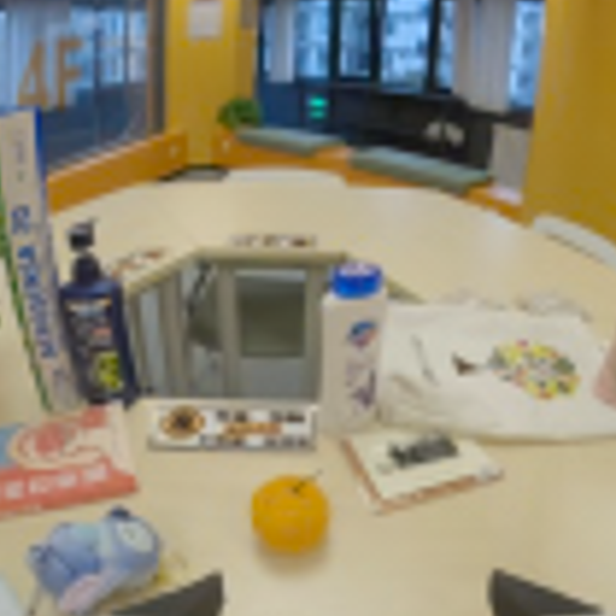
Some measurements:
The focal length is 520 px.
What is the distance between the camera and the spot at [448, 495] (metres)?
Somewhere near 0.510 metres.
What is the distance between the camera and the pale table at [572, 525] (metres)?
Somewhere near 0.459 metres.
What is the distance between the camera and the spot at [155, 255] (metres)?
Somewhere near 1.112 metres.
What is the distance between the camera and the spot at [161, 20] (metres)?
Somewhere near 4.478 metres.
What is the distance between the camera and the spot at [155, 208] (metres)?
Somewhere near 1.428 metres.
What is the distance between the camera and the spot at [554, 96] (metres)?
Somewhere near 2.519 metres.
